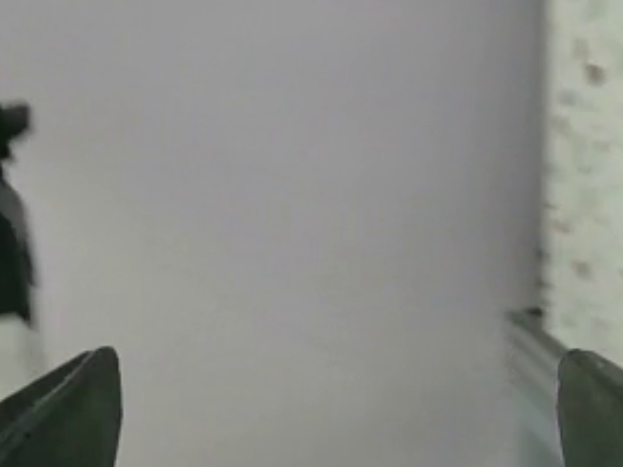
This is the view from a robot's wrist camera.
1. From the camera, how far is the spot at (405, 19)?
0.773 m.
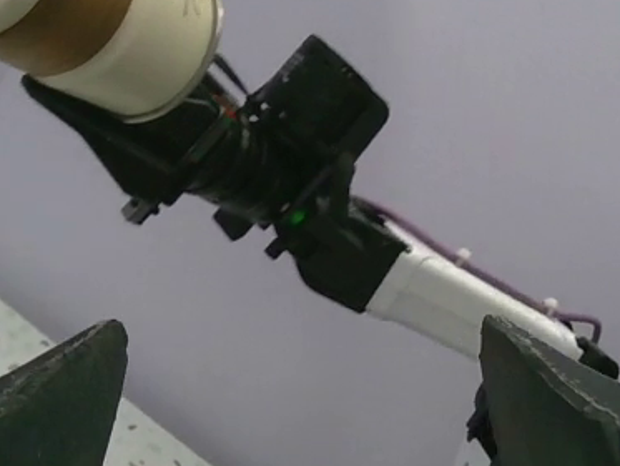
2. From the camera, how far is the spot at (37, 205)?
0.936 m.
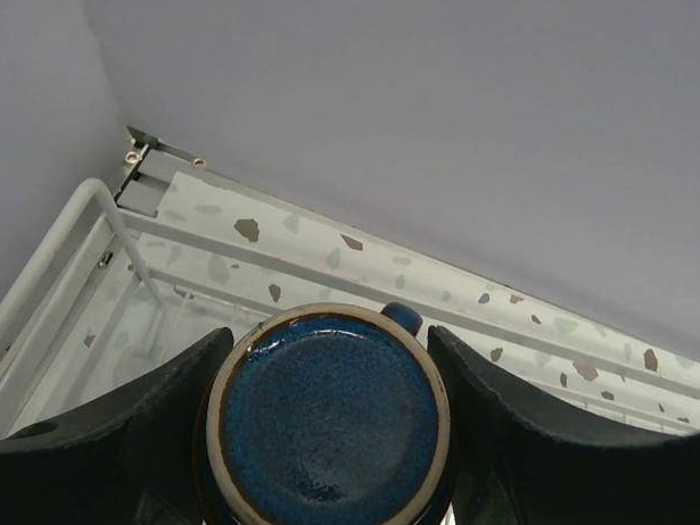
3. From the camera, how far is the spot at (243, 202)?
0.310 m.
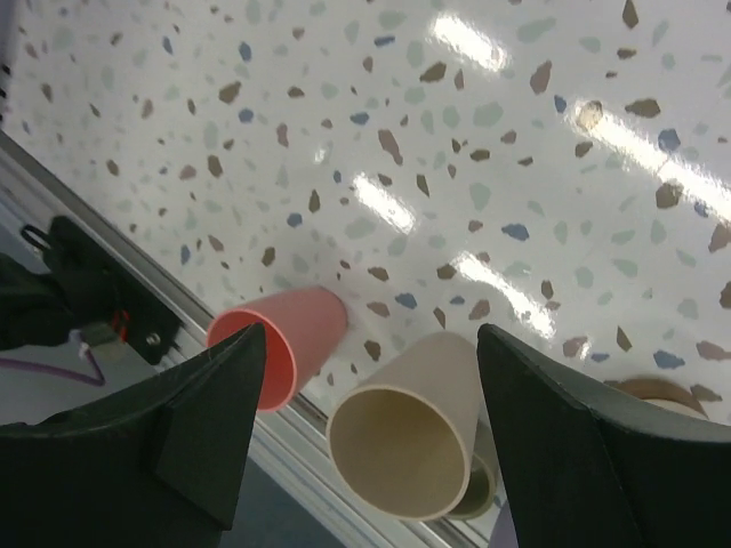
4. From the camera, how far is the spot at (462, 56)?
0.313 m.
